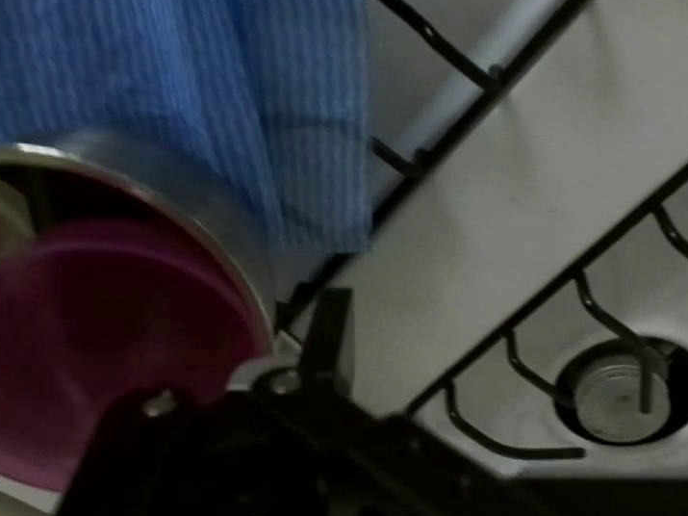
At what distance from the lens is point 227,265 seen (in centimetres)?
27.2

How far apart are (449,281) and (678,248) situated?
133mm

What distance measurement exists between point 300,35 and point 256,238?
0.09m

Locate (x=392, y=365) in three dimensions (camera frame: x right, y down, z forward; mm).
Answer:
(31, 68, 448)

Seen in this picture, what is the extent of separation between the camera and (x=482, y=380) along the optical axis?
46.9cm

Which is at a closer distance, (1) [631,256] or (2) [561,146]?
(2) [561,146]

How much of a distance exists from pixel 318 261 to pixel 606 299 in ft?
0.59

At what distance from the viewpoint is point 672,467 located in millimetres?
487

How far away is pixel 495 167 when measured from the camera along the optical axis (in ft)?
1.19

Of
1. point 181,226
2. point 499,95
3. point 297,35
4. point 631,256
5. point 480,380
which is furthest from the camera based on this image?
point 480,380

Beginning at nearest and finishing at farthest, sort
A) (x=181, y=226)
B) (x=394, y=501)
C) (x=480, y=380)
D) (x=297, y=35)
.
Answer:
(x=394, y=501), (x=181, y=226), (x=297, y=35), (x=480, y=380)

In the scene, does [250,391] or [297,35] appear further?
[297,35]

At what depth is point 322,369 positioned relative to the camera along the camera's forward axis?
12.6 centimetres

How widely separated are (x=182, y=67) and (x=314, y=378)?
202 millimetres

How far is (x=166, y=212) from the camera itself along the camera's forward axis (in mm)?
269

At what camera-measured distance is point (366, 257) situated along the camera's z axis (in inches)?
15.91

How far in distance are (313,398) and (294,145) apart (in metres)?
0.23

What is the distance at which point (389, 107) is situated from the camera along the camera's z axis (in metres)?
0.36

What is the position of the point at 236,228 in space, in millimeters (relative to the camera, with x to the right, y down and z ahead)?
(-44, -12, 299)

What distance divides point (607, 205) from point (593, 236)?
20mm

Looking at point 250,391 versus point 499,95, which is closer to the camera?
point 250,391

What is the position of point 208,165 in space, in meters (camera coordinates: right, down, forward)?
(-0.061, -0.042, 0.324)

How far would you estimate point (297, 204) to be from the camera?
353 mm
